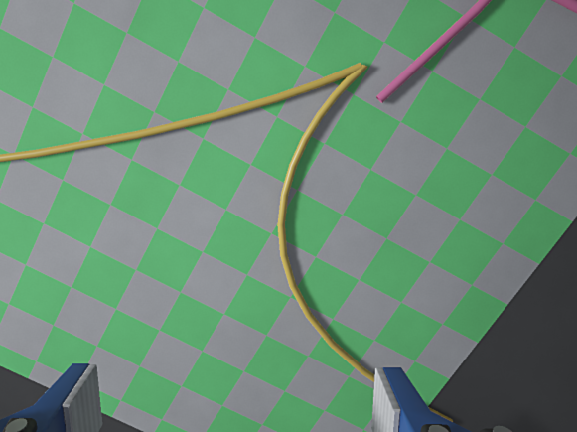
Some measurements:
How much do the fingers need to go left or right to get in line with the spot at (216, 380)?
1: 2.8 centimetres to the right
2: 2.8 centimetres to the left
2
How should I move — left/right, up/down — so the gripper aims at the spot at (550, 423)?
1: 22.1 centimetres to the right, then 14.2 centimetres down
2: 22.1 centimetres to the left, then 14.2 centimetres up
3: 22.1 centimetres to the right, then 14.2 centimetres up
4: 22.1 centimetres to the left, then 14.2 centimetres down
1
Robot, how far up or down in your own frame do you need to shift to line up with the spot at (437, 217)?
1.7 centimetres up.
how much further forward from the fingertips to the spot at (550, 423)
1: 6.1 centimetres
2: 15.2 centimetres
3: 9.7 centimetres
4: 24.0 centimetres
2
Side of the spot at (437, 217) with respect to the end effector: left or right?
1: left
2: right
2
